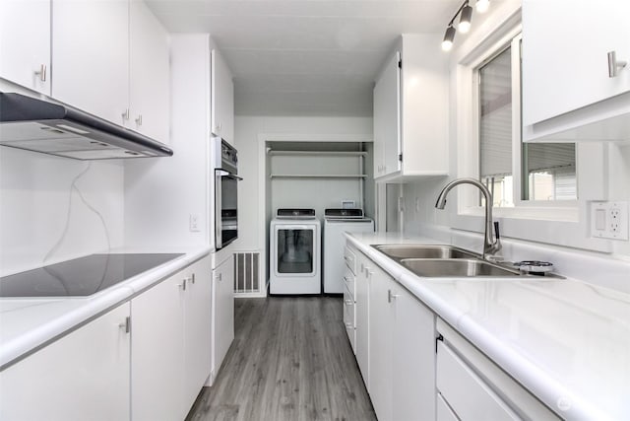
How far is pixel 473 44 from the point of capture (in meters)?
1.82

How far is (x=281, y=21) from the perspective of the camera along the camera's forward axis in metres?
1.89

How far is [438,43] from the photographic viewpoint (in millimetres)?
2090

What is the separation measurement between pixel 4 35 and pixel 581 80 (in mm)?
1548

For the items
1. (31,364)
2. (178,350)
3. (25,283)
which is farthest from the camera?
(178,350)

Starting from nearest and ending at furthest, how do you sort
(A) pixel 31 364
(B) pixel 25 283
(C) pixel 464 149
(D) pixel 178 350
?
1. (A) pixel 31 364
2. (B) pixel 25 283
3. (D) pixel 178 350
4. (C) pixel 464 149

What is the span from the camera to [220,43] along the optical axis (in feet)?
7.14

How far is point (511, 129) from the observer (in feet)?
5.49

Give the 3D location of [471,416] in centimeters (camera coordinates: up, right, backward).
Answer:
(-45, 34, -68)

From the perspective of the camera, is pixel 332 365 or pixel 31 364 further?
pixel 332 365

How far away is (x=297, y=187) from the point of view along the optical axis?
15.4 ft

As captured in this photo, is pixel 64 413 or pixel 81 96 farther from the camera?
pixel 81 96

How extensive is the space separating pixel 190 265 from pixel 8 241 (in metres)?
0.70

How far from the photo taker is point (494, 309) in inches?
29.4

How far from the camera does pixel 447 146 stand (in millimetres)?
2107

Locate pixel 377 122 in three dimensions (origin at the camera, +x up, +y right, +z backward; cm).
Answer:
(76, 54, -271)

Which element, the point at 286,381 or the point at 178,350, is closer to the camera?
the point at 178,350

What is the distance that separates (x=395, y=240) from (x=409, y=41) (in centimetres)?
133

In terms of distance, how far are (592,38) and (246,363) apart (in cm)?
239

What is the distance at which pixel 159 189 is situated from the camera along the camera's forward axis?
6.58 feet

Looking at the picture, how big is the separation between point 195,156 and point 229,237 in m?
0.65

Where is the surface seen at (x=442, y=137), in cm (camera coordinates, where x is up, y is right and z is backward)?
(49, 86, -211)

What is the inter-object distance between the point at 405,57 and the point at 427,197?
1.03 m
